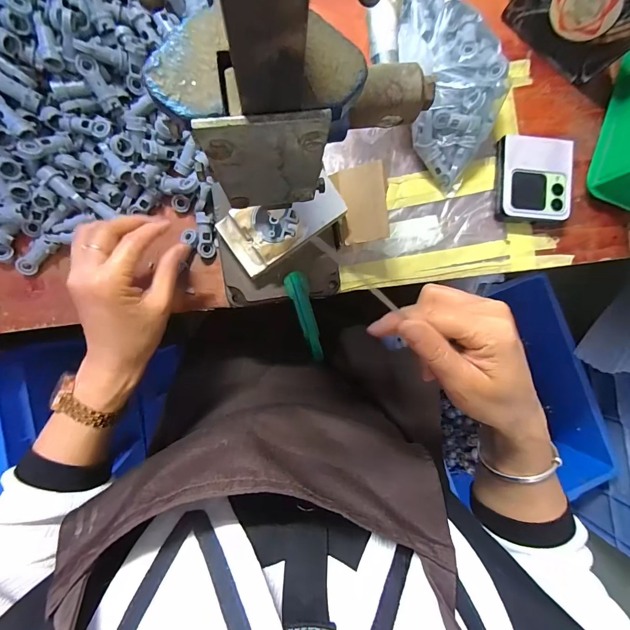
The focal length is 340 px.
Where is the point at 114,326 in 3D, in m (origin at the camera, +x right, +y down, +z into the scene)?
(-0.153, 0.009, 0.262)

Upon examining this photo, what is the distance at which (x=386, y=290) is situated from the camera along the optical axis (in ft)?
1.22

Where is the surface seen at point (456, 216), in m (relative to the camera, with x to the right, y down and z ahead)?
(0.157, -0.109, 0.381)

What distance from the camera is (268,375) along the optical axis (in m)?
0.42

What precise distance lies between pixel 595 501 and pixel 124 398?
134.3 centimetres

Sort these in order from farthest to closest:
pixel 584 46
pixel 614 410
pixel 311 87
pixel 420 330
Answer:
pixel 614 410
pixel 584 46
pixel 420 330
pixel 311 87

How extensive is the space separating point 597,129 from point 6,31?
1.966 feet

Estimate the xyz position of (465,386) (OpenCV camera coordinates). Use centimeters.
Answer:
(9.4, 4.5, 21.5)

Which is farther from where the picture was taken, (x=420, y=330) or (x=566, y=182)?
(x=566, y=182)

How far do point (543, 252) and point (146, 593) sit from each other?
0.47 m

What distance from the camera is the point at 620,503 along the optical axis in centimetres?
96.2

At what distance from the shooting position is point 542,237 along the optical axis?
397mm

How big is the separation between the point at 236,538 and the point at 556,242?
434mm

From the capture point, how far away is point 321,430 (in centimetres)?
27.0

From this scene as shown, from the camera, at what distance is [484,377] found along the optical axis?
0.21 meters

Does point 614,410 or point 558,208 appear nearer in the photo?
point 558,208

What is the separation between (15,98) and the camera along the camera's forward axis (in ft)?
0.99

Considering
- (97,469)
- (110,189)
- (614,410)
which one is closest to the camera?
(97,469)

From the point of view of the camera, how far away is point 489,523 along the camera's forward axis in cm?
32.4

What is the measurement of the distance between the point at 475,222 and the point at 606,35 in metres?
0.22

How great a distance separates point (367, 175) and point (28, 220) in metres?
0.32

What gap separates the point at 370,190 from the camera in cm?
32.5

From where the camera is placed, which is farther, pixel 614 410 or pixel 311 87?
pixel 614 410
